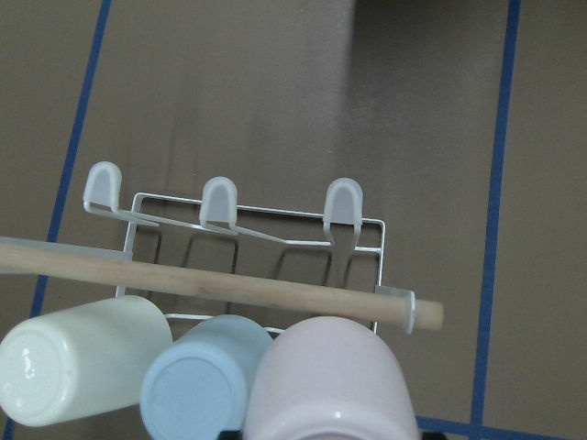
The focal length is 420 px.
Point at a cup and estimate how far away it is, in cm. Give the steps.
Pixel: (76, 362)
Edge pixels: (71, 308), (96, 414)
Span in pixels = sqrt((96 - 71)**2 + (414 - 308)**2) = 109 px
Actual span ~ 6.2 cm
Depth = focal length * actual span / span in pixels = 420 * 6.2 / 109 = 23.9 cm
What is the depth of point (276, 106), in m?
0.404
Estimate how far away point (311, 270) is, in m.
0.378
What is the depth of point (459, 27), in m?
0.401
